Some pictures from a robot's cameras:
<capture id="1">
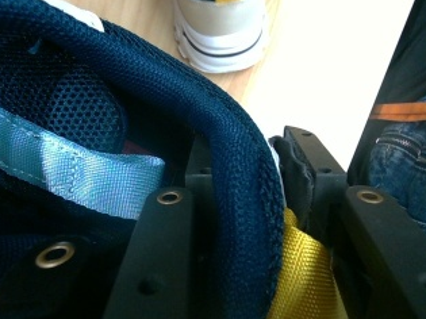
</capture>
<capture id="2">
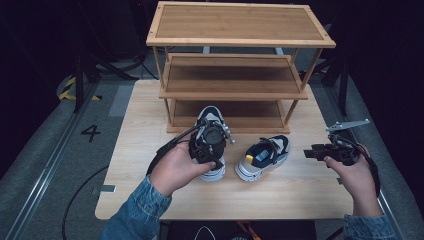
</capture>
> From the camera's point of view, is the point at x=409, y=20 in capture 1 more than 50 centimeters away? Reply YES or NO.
NO
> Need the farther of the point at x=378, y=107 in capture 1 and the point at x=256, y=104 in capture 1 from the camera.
the point at x=378, y=107 in capture 1
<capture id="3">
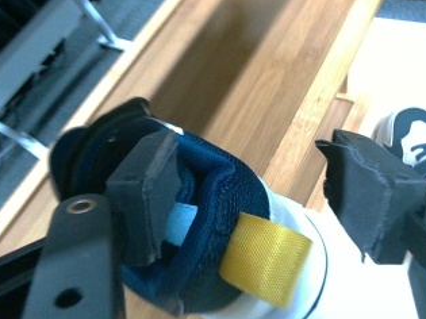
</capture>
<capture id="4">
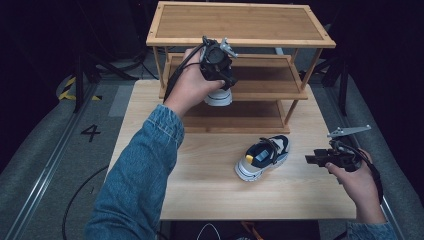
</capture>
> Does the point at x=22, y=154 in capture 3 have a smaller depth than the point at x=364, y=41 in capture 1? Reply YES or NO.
NO
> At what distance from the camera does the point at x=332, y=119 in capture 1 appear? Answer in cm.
26.7 centimeters
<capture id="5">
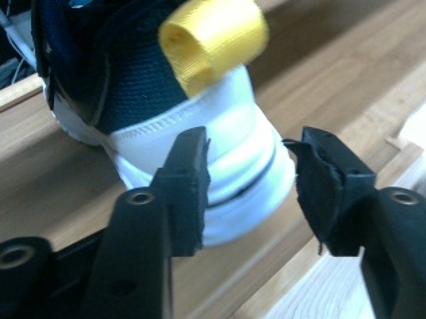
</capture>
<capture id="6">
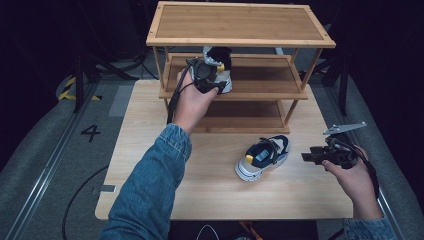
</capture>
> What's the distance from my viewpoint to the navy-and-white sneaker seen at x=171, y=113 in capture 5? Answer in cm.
12.7 centimeters
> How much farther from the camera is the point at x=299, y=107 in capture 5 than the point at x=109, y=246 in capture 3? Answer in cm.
12.7 centimeters
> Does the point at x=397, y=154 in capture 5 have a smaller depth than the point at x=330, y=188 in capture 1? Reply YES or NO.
NO
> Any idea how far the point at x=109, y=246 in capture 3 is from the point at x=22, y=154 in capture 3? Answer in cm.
172.0 centimeters
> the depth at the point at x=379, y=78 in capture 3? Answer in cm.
41.7 centimeters
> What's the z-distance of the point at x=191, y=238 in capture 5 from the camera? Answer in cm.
8.4 centimeters
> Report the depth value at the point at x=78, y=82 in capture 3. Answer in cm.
163.0 centimeters
